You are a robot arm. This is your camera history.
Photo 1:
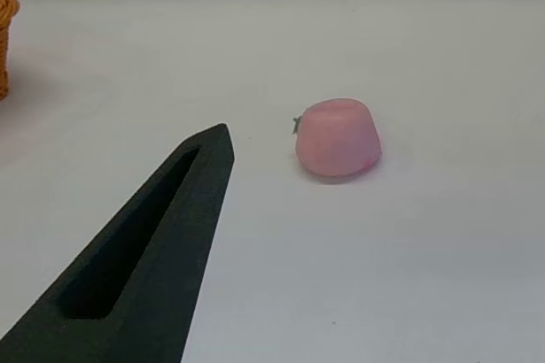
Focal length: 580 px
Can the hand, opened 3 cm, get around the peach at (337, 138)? nope
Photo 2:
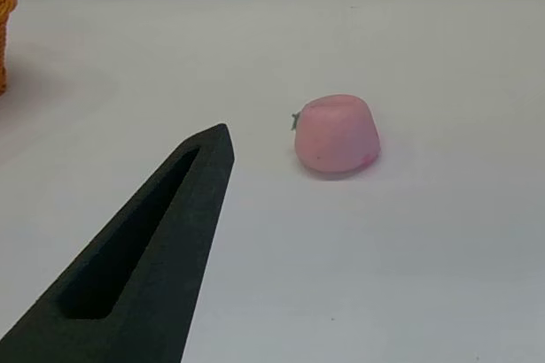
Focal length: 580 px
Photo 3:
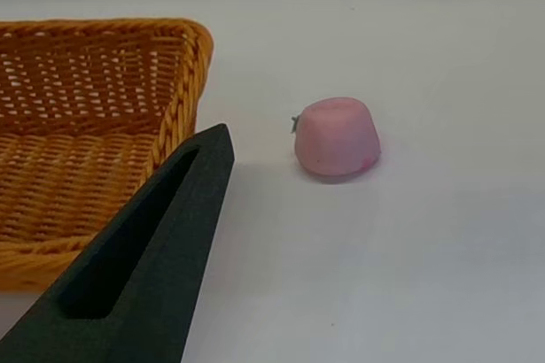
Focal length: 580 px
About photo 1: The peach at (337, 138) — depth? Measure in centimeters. 42.7 cm
